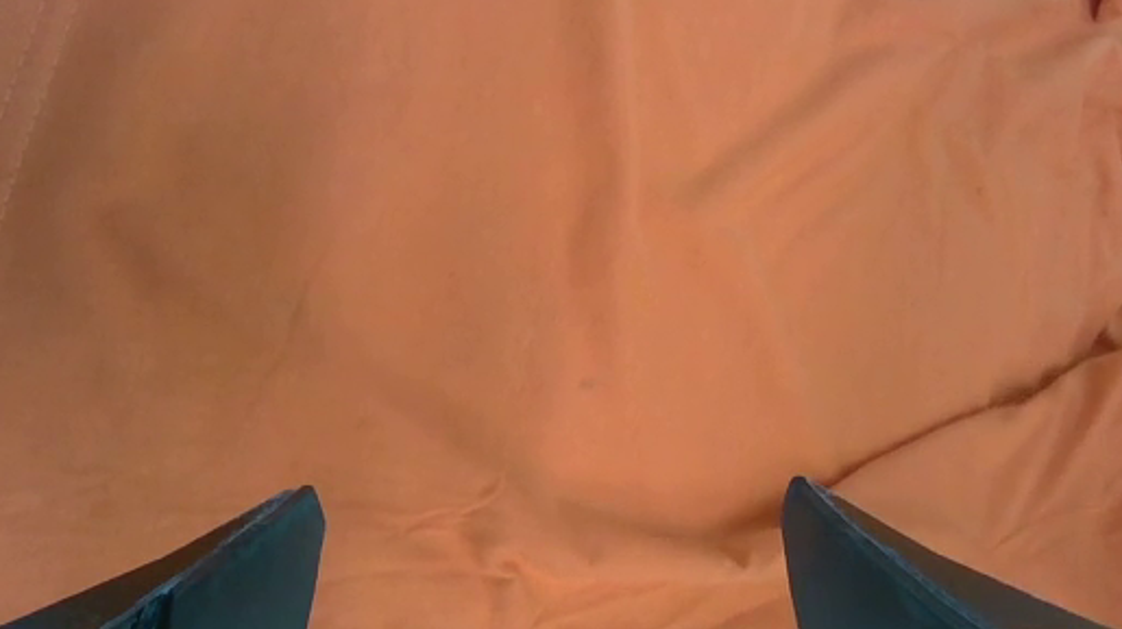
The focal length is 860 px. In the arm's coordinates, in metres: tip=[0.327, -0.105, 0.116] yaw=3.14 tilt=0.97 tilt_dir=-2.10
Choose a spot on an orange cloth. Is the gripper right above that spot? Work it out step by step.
Orange cloth: pixel (532, 214)
Going straight down, the gripper lands at: (324, 445)
Offset right in the image ~ 0.068 m
Offset up in the image ~ 0.067 m
Image right, in the arm's axes = (cos(yaw), sin(yaw)) = (cos(3.14), sin(3.14)) = (-1.000, 0.002)
Image up, in the arm's axes = (-sin(yaw), cos(yaw)) = (-0.002, -1.000)
Move = offset right * image right + offset up * image up = 0.068 * (-1.000, 0.002) + 0.067 * (-0.002, -1.000) = (-0.068, -0.067) m
New position = tip + move = (0.327, -0.105) + (-0.068, -0.067) = (0.259, -0.172) m
Distance to move = sqrt((-0.068)**2 + (-0.067)**2) = 0.095 m
Lined up (within 0.02 m)? 0.095 >= 0.02, so no
